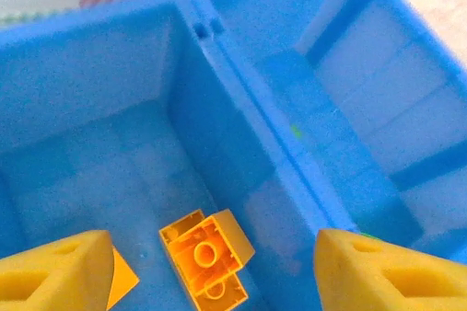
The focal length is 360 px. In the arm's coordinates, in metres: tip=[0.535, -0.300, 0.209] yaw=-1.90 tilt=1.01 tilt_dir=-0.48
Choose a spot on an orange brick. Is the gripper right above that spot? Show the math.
Orange brick: at (204, 258)
Spot straight below the gripper: (151, 297)
Offset right in the picture: about 0.023 m
Offset up in the picture: about 0.017 m
Picture right, in the arm's axes = (cos(yaw), sin(yaw)) = (cos(-1.90), sin(-1.90)) = (-0.323, -0.946)
Picture up, in the arm's axes = (-sin(yaw), cos(yaw)) = (0.946, -0.323)
Move = offset right * picture right + offset up * picture up = 0.023 * (-0.323, -0.946) + 0.017 * (0.946, -0.323) = (0.009, -0.027) m
Target = tip + move = (0.535, -0.300) + (0.009, -0.027) = (0.544, -0.327) m
Length of the move = sqrt(0.009^2 + (-0.027)^2) = 0.028 m
Lined up (within 0.02 m)? 0.028 >= 0.02, so no
